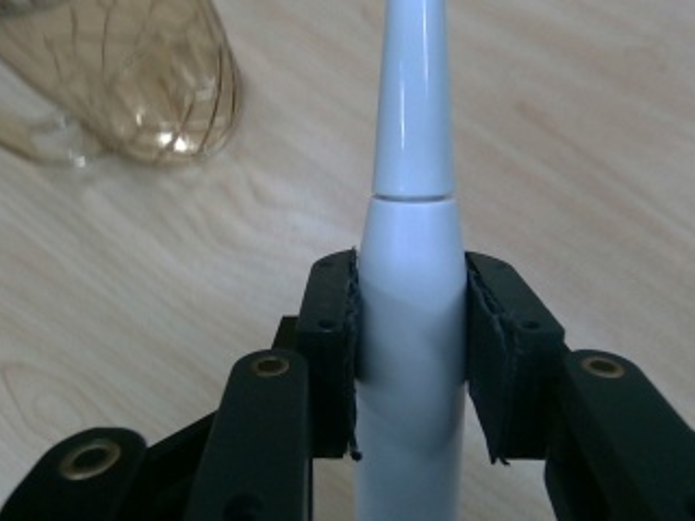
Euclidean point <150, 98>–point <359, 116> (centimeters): 9.0
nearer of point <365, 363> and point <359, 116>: point <365, 363>
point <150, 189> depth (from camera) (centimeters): 21.9
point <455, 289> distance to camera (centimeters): 8.8
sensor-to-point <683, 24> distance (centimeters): 22.3
